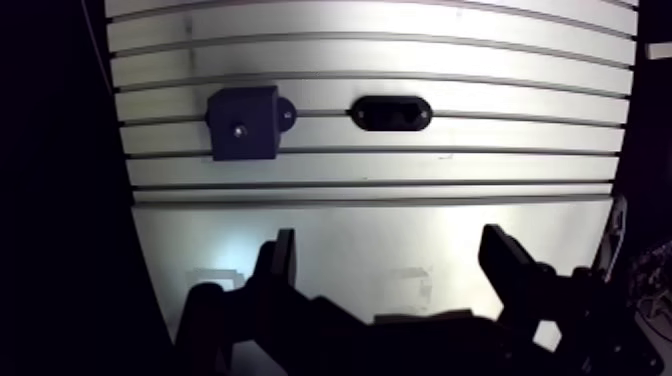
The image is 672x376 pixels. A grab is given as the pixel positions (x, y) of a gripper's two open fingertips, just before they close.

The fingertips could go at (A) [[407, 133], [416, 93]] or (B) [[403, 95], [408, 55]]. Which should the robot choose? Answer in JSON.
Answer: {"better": "A", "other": "misses"}

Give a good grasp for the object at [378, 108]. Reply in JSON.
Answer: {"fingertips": [[392, 134], [394, 91]]}

